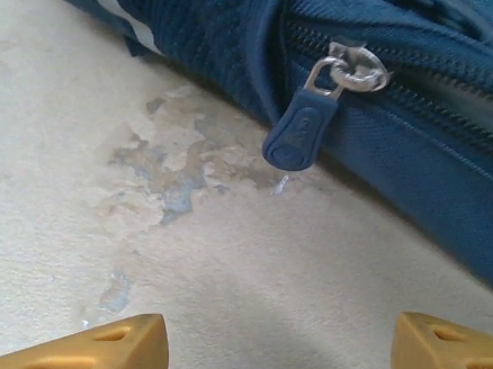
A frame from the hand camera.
- Would the tool's pointing direction hit within 0.03 m of the bag at (456, 59)? (Y/N)
- N
- Would the tool's pointing direction hit within 0.019 m of the zipper slider at (292, 146)? (Y/N)
- N
- If the gripper moves 0.01 m in the direction it points, is it still short of the zipper slider at (292, 146), or not? (Y/N)
- Y
